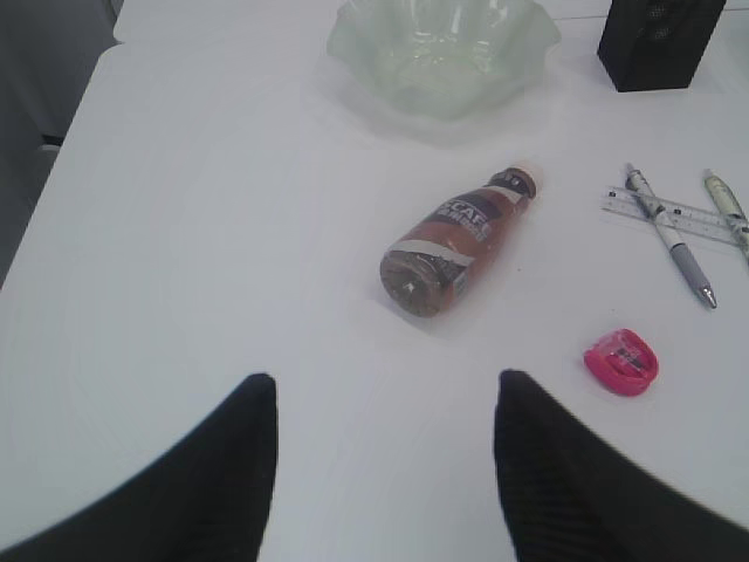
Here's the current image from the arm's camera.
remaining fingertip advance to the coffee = 262 millimeters.
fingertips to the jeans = Jeans not visible.
